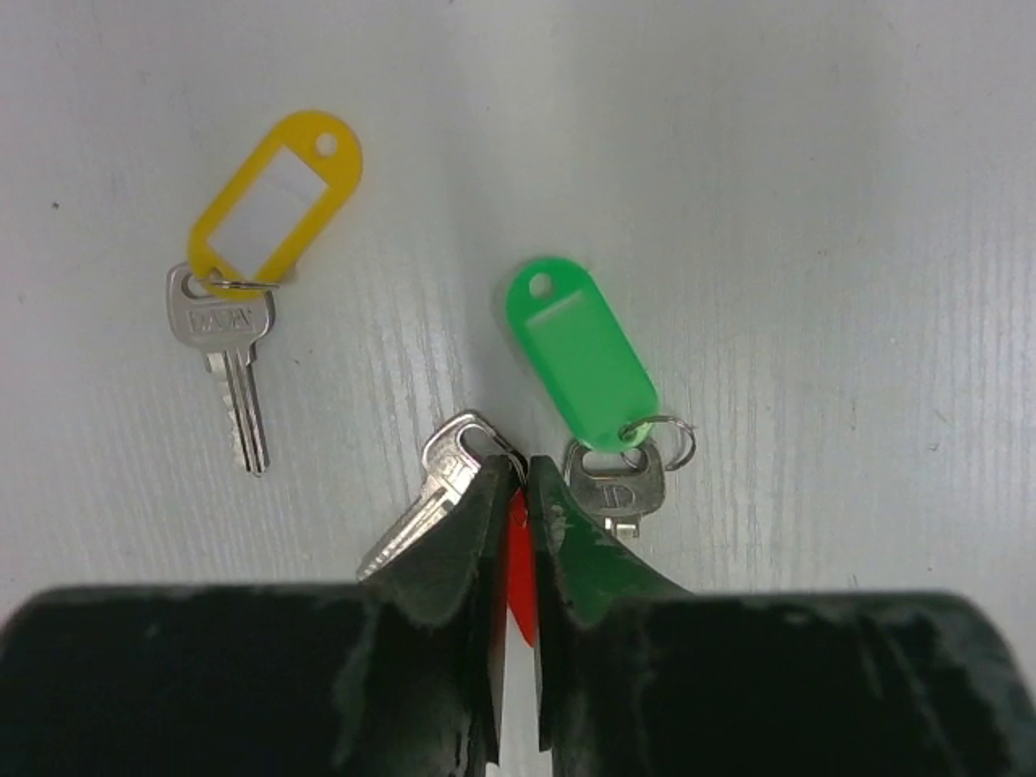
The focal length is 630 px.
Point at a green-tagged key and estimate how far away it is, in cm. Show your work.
Location: (570, 335)
Edges: (529, 266), (635, 446)
Size in pixels = sqrt((635 - 529)^2 + (446 - 266)^2) = 209 px
True size: about 4.9 cm
Depth = focal length * true size / size in pixels = 630 * 4.9 / 209 = 14.8 cm
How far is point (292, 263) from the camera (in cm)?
14.8
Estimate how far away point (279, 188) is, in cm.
14.5
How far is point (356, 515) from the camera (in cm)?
15.9
